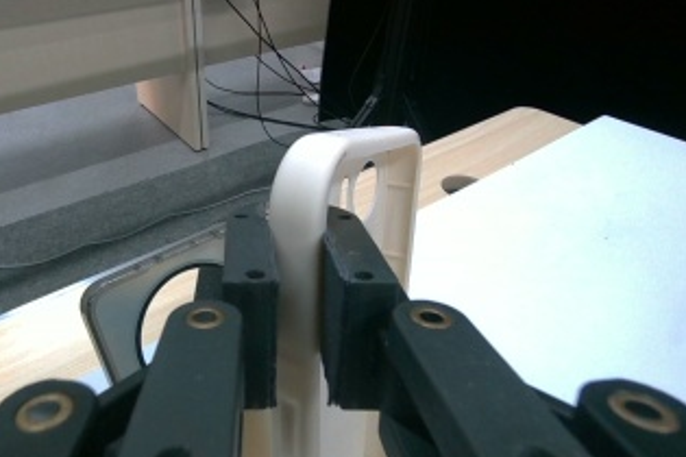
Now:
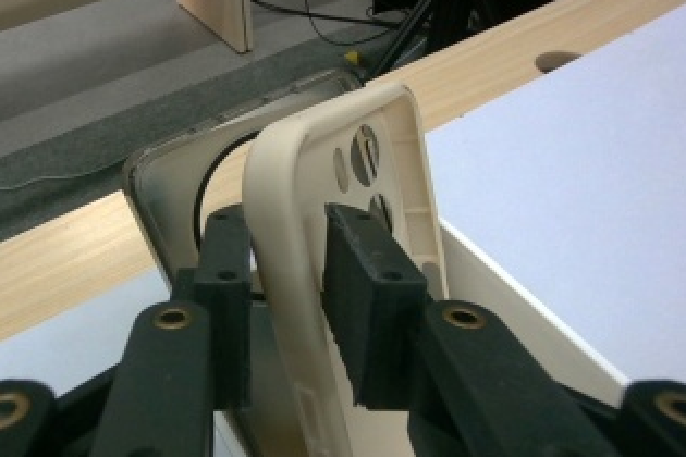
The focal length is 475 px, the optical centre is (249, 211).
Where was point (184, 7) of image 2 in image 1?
[145, 106]
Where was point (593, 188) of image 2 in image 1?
[481, 296]
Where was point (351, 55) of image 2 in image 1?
hidden
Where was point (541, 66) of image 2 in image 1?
[446, 187]
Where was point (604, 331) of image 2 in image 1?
hidden
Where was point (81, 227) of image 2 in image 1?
[34, 326]
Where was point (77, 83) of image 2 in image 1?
[35, 173]
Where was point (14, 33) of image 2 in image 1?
out of view
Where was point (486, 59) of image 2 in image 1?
hidden
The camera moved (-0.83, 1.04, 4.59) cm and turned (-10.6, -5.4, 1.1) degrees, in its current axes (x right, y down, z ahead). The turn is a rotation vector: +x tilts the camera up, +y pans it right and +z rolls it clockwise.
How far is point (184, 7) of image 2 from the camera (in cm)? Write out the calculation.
In image 1: (145, 106)
Lens distortion: small
Corrected for the turn = (145, 106) rotated by (10.6, 5.4, -1.1) degrees = (183, 13)
Parallax in y = 13 - 7 = 6 px, too small to triangulate
Depth ≈ 201.9 cm
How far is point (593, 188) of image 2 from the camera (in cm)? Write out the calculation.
In image 1: (481, 296)
Lens distortion: small
Corrected for the turn = (481, 296) rotated by (10.6, 5.4, -1.1) degrees = (536, 204)
Parallax in x = 536 - 593 = -57 px
Pixels from centre = 536 - 249 = 287 px
Depth = (focal length · move right - pixels from centre · move ahead) / parallax = (475 · (-0.83) - 287 · 4.59) / (-57) = (-394.25 - 1317.33) / (-57) = -1711.58 / (-57) = 30.0 cm
